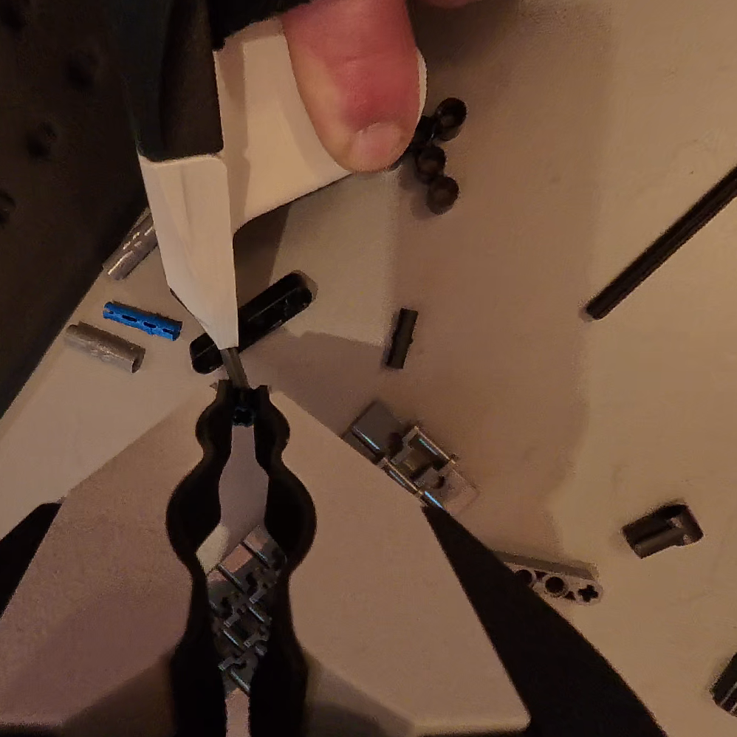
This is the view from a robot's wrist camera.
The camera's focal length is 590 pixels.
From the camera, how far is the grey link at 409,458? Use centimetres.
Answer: 17.2 cm.
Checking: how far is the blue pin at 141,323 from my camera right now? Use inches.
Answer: 6.7 in.
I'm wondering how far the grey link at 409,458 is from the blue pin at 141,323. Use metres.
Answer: 0.088 m.
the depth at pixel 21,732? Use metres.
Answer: 0.051 m.
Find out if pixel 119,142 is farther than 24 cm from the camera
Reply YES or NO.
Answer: NO.
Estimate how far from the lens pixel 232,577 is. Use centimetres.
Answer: 17.5 cm.
